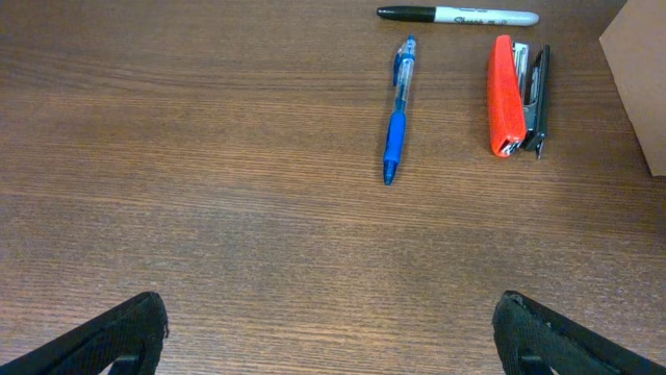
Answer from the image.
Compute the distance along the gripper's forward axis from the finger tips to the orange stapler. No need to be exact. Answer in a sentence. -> I'd say 159 millimeters.
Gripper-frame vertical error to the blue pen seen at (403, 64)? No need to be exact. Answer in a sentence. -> Move 43 millimeters up.
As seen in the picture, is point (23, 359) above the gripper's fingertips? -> No.
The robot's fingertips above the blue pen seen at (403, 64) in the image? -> No.
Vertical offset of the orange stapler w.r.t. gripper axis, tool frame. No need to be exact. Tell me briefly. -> Around 24 millimeters up, I think.
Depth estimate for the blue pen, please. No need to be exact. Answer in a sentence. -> That's 267 millimeters.
